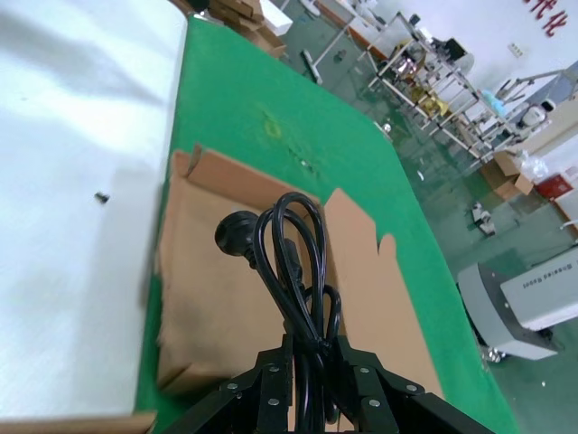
| farther from camera (the box floor at pixel [203, 289] vs the point at [450, 208]) | point at [450, 208] |
| depth diff the point at [517, 84] - the point at [416, 176] (metres) | 1.82 |
| depth of the point at [233, 191] (metres) | 0.45 |
| the point at [13, 381] camera range (metres) | 0.24 |
| depth at the point at [341, 61] (metres) | 4.36 |
| the point at [358, 146] depth estimate (metres) | 0.83 |
